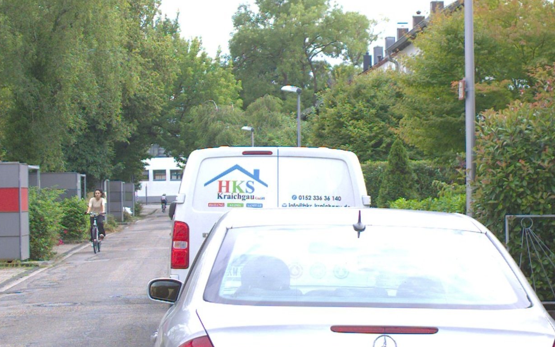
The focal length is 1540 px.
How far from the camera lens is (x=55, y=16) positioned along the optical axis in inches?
1949

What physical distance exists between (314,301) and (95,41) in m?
45.1

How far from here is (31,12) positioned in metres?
47.9

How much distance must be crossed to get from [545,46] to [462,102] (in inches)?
48.3

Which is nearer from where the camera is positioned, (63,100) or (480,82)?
(480,82)

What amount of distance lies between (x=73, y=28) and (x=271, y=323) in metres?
46.3

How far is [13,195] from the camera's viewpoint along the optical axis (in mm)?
34867

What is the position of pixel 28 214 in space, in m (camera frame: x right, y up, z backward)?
(-5.66, -0.93, -34.89)

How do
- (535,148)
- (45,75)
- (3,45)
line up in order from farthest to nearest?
(45,75) > (3,45) > (535,148)

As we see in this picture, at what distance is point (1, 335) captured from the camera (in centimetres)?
1705

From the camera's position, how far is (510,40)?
18569 millimetres

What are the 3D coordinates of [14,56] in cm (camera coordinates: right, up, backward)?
(-896, 395, -5239)

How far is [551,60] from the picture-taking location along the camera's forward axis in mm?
18481

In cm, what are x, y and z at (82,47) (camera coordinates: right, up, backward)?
(-618, 398, -4897)

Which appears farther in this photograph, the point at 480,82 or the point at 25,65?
the point at 25,65

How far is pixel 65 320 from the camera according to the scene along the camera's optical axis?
18.7m

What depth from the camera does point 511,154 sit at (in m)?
15.3

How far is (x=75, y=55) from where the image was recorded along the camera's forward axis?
4897 centimetres

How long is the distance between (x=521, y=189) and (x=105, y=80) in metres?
36.0

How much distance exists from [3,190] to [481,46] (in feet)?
59.4

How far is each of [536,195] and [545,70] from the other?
11.3 feet

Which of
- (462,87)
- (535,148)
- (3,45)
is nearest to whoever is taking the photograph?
(535,148)

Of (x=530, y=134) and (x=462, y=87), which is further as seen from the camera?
(x=462, y=87)
